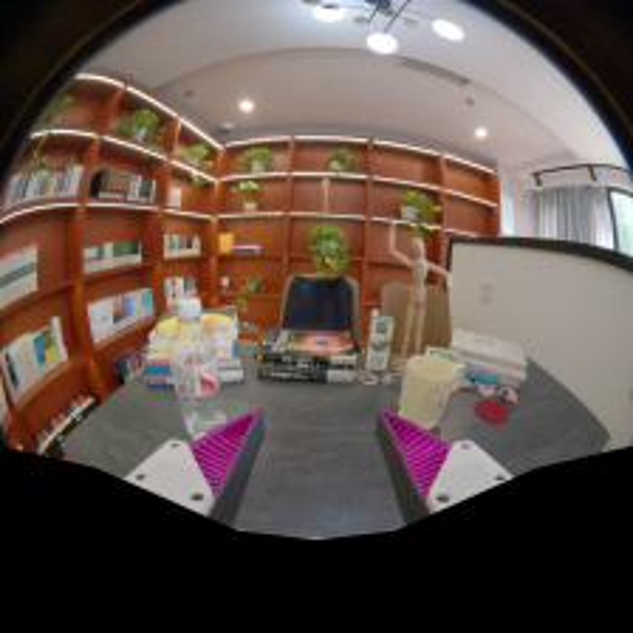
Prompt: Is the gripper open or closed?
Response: The gripper is open.

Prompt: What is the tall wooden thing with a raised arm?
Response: It is a jointed wooden mannequin figure.

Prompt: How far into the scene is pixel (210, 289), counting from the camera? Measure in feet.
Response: 8.6 ft

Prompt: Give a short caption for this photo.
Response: Gripper over a cluttered table near bookshelves

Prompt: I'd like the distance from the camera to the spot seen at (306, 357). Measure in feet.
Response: 1.8 ft

